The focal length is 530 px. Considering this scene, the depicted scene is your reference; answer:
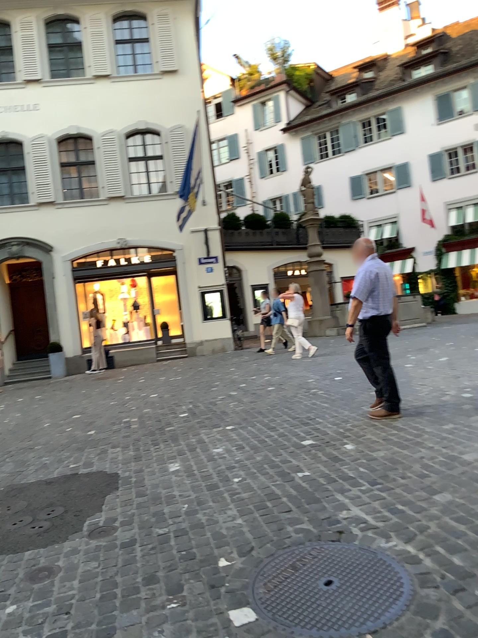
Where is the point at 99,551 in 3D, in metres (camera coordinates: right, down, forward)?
(-0.75, 1.30, 2.88)

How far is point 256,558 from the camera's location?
8.54ft

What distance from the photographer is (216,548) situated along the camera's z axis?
8.97ft

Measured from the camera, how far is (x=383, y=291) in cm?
467

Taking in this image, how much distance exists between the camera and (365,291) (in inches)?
183

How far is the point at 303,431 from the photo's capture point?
4.70 metres

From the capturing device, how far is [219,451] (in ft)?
14.4

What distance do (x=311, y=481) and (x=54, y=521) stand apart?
1670 millimetres

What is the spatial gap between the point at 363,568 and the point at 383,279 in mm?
2771

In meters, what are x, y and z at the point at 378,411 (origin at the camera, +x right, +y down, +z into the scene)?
(1.26, 0.89, 4.73)

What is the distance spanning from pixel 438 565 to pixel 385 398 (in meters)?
2.39

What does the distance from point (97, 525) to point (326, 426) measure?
7.49 feet

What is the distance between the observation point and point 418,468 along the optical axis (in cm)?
348

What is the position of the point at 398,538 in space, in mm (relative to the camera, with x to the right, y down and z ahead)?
(804, 1132, 2645)

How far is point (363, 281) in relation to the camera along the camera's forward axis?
15.3 feet

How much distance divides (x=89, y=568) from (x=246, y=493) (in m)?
1.09

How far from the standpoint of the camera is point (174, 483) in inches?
147
